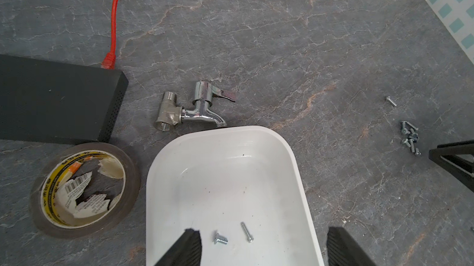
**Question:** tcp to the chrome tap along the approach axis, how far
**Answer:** 19.4cm

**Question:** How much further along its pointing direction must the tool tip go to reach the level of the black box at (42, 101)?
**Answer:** 17.3cm

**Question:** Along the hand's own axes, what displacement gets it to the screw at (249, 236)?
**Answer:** 1.4cm left; 14.2cm down; 10.5cm forward

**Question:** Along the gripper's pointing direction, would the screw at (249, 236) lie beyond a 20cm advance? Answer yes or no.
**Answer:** No

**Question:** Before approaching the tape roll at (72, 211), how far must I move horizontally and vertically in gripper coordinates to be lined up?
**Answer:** 21.1cm left; 9.4cm down

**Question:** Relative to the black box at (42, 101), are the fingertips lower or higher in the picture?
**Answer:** Lower

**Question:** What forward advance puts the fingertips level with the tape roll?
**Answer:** 9.9cm

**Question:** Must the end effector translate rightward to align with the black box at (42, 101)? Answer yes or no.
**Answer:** No

